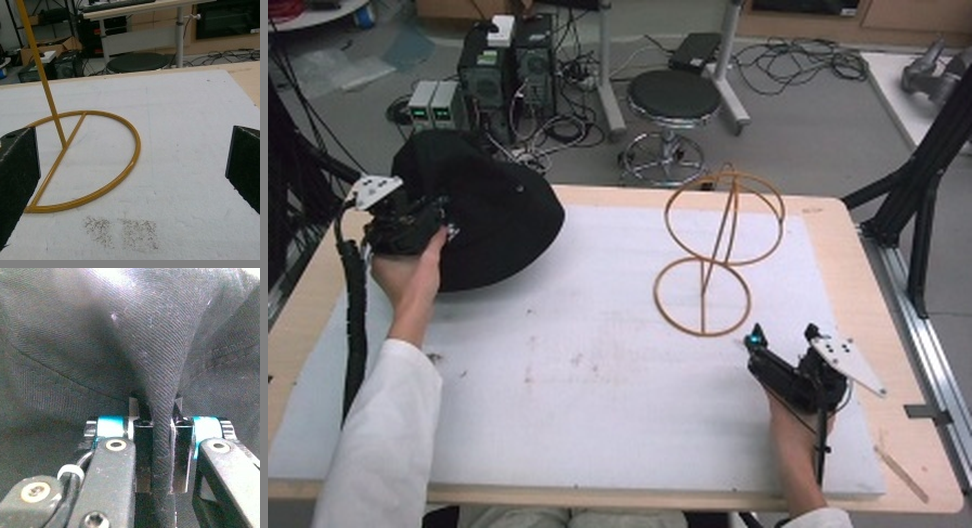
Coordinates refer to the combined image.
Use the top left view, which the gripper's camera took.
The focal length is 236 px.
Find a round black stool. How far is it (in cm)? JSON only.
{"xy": [141, 61], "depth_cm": 121.7}
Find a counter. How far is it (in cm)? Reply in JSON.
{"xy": [204, 135], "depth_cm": 25.0}
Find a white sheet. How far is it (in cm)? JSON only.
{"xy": [181, 179], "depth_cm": 20.1}
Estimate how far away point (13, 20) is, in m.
2.863
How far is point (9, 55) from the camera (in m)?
3.043
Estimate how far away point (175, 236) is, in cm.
15.9
